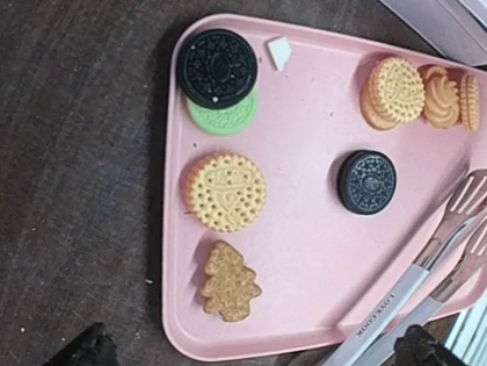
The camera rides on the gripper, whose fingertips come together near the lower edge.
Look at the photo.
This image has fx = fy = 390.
The gap between the jaw tips and the tray at (x=326, y=260) is about 18 cm.
Aiming the tool tip at the black sandwich cookie at (x=217, y=63) without moving forward requires 2 cm left and 4 cm up.
For the fingertips to be even with the black sandwich cookie at (x=217, y=63), the arm must advance 15 cm.
